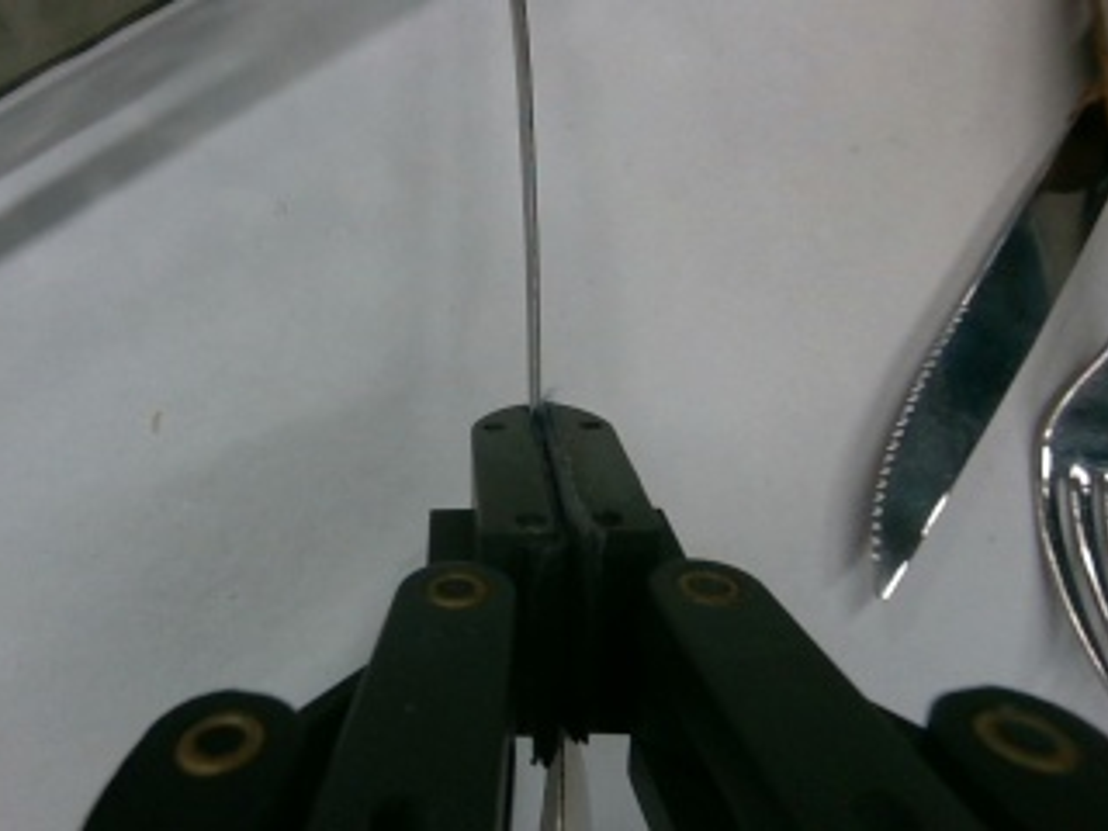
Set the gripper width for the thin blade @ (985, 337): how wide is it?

15 mm

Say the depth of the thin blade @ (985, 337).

140 mm

